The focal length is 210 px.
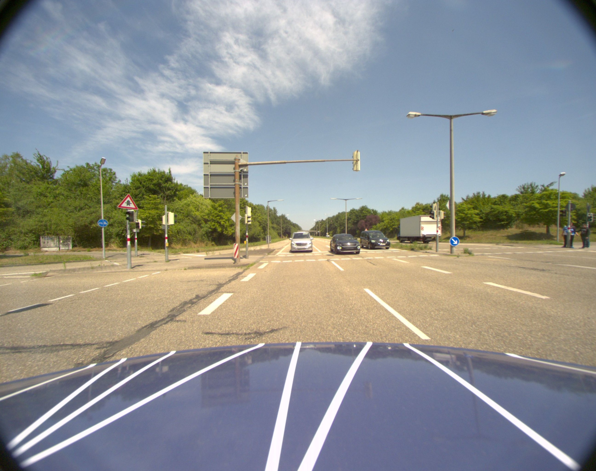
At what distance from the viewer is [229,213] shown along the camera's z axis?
3445 centimetres

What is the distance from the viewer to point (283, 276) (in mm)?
8468

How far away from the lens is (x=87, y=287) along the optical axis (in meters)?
7.29

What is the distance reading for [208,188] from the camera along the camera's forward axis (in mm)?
12071

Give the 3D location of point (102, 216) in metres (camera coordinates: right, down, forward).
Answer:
(-20.59, -2.20, 21.90)

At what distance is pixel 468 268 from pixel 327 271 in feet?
19.8

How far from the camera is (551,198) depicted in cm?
2812

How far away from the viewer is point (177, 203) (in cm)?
3590

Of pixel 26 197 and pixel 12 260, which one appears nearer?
pixel 12 260

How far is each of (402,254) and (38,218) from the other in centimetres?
3278

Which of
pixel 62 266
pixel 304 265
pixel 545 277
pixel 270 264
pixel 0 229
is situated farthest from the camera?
pixel 0 229

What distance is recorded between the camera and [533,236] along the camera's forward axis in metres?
30.5

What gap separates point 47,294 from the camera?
260 inches

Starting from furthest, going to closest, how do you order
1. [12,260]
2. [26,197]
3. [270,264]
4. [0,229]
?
[26,197] > [0,229] > [12,260] > [270,264]

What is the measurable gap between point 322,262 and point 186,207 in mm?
26833

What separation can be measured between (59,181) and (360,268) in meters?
40.2

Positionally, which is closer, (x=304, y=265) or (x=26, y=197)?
(x=304, y=265)

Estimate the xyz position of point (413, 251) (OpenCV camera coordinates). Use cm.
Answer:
(922, 112, 1696)

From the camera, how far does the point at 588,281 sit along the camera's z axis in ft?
21.1

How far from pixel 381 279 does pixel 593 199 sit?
47.2 meters

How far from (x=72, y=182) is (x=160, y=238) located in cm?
1230

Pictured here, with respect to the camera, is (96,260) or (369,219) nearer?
(96,260)

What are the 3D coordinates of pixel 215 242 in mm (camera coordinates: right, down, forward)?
(-13354, 787, 33262)
